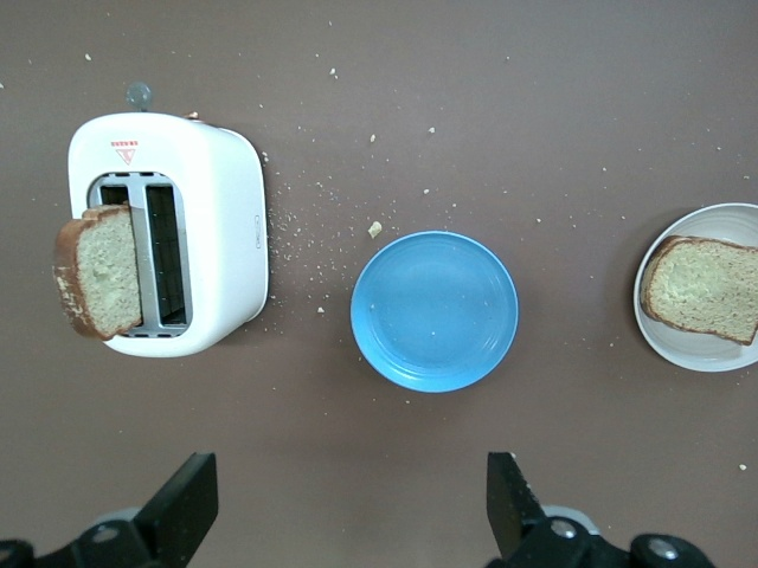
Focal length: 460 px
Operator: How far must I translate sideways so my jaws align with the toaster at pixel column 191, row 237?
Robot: 0.159 m to the left
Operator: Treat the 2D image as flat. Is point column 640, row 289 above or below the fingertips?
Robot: above
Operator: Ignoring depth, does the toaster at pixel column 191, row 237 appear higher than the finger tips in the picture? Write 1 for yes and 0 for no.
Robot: 1
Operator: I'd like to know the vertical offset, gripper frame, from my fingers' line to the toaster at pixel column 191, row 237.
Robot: 0.087 m up
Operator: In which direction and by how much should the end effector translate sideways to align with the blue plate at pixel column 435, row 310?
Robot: 0.074 m to the right
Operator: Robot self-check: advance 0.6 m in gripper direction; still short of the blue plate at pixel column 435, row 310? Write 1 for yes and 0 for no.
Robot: 0
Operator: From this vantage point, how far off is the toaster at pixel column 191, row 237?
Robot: 0.402 m
